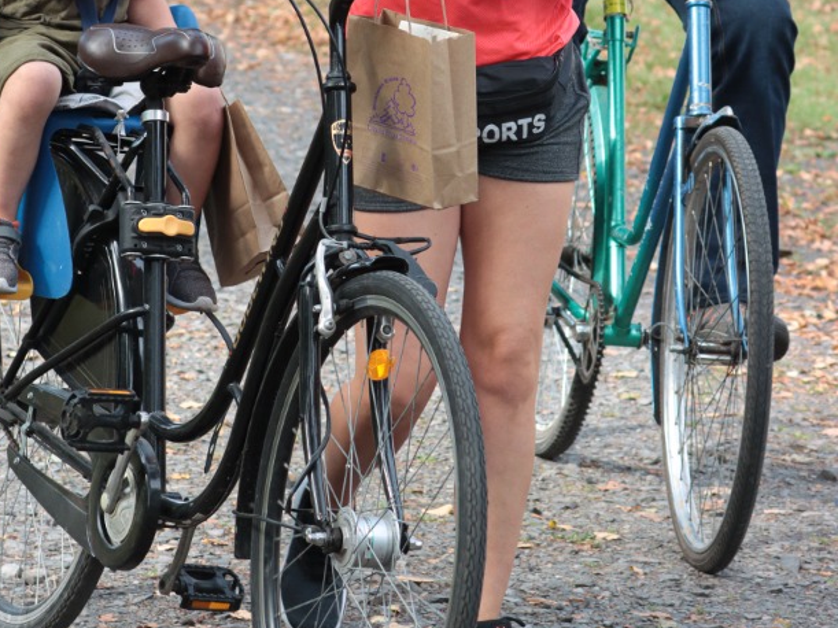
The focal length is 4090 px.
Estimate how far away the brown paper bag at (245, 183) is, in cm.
770.3
